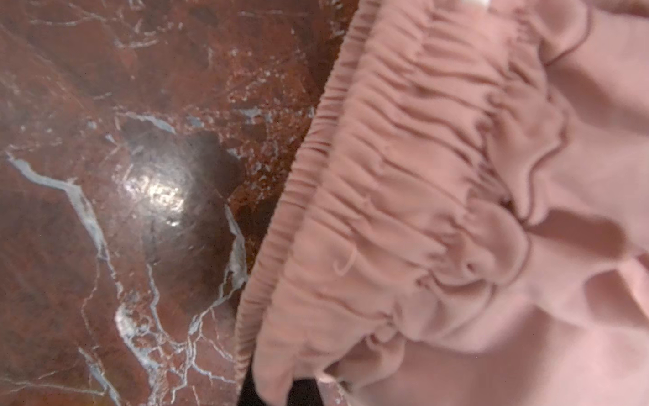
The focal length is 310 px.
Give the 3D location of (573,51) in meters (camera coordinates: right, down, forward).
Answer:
(0.054, -0.032, 0.073)

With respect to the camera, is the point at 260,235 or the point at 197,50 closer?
the point at 197,50

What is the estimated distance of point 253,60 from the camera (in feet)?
0.271

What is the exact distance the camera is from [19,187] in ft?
0.263

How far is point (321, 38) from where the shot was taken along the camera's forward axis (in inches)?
3.33

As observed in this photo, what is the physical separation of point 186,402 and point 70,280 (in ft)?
0.204

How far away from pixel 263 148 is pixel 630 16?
0.092m

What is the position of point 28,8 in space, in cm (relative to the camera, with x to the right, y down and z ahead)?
(-7.6, -4.7, 6.7)

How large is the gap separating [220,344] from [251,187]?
58 millimetres

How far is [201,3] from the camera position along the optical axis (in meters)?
0.075

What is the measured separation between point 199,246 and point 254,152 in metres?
0.035

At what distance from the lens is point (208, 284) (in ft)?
0.341

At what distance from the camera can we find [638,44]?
0.074 meters

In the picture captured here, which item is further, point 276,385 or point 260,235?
point 260,235

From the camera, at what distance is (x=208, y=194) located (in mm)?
93

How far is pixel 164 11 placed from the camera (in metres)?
0.074

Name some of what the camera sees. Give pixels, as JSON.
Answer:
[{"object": "gathered waistband", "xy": [395, 171]}]
